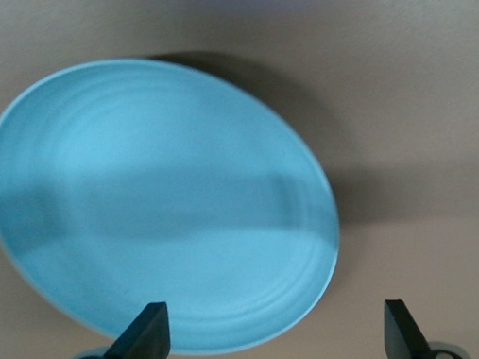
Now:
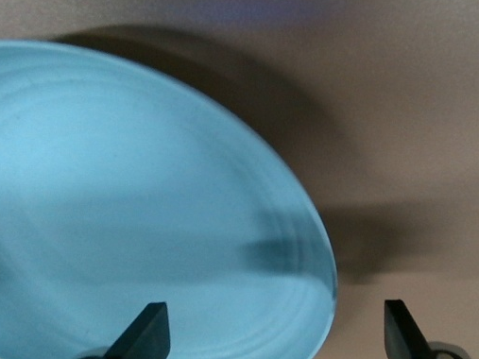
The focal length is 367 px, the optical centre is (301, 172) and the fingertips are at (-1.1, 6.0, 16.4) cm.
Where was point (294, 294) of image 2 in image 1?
[301, 256]
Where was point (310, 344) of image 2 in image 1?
[312, 297]
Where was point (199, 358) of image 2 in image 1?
[219, 314]
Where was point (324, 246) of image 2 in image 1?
[332, 206]
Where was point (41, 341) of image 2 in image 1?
[88, 297]
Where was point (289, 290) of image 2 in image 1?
[298, 252]
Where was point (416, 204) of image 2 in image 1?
[399, 175]
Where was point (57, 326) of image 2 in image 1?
[102, 285]
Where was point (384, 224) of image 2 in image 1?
[375, 190]
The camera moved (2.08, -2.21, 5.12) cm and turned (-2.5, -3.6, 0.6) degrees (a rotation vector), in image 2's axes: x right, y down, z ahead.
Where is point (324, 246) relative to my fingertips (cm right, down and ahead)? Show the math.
Same point in image 1: (332, 206)
Lens distortion: small
Without the rotation = (332, 206) rotated by (2.5, 3.6, -0.6) degrees = (356, 190)
Parallax in y = 190 − 246 = -56 px
Pixels from centre = 190 − 172 = 18 px
Depth = (focal length × move down − pixels from centre × move ahead) / parallax = (367 × (-2.21) − 18 × 5.12) / (-56) = (-811.07 − 92.16) / (-56) = -903.23 / (-56) = 16.1 cm
Right of the camera = (x − centre x) × depth / focal length = (324 − 301) × 16.1 / 367 = 1.0 cm
Down from the camera = (y − centre y) × depth / focal length = (246 − 172) × 16.1 / 367 = 3.2 cm
From the fingertips = (right, down, depth) − fingertips = (1.0, 3.2, 16.1) − (-1.1, 6.0, 16.4) = (2.1, -2.8, -0.3) cm
Between the fingers? no
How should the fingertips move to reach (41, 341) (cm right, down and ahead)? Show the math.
Same point in image 1: (88, 297)
Lens distortion: small
Without the rotation = (88, 297) rotated by (2.5, 3.6, -0.6) degrees = (122, 278)
Parallax in x = 122 − 41 = 81 px
Pixels from centre = 122 − 301 = -179 px
Depth = (focal length × move right − pixels from centre × move ahead) / parallax = (367 × 2.08 − (-179) × 5.12) / 81 = (763.36 − (-916.48)) / 81 = 1679.84 / 81 = 20.7 cm
Right of the camera ≈ -14.9 cm
Down from the camera ≈ 9.7 cm
From the fingertips = (right, down, depth) − fingertips = (-14.9, 9.7, 20.7) − (-1.1, 6.0, 16.4) = (-13.8, 3.7, 4.3) cm
Between the fingers? no
